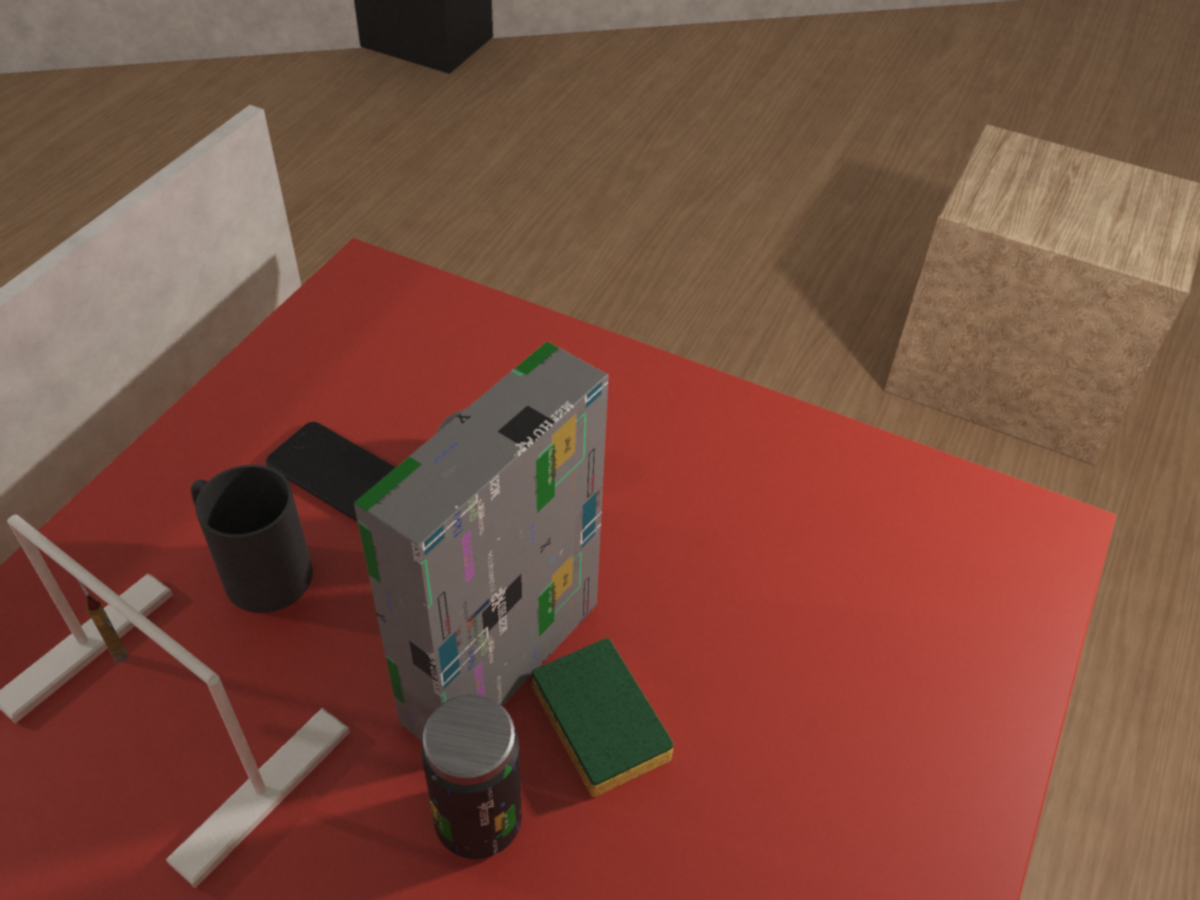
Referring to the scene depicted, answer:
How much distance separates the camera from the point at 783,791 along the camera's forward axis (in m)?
0.905

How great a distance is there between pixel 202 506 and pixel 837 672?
1.844ft

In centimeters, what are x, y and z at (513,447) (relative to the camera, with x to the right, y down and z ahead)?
(-5.8, -0.2, 75.2)

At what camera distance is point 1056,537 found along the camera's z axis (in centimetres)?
108.8

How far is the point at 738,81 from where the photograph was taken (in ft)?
10.167

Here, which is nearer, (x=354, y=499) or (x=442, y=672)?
(x=442, y=672)

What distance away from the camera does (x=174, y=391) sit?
1338mm

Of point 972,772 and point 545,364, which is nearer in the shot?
point 545,364

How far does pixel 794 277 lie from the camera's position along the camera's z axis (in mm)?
2543

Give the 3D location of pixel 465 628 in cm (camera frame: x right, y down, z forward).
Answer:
(-9.7, 12.8, 81.1)

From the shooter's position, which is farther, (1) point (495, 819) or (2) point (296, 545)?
(2) point (296, 545)

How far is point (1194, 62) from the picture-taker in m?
3.248

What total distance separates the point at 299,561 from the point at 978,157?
1.612 meters

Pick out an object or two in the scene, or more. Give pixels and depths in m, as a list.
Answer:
- pen (106, 629): 0.866 m
- sponge (601, 716): 0.915 m

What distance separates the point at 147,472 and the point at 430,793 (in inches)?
19.46

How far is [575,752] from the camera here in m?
0.894

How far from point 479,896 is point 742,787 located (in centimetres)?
22.3

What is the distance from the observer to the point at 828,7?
132.16 inches
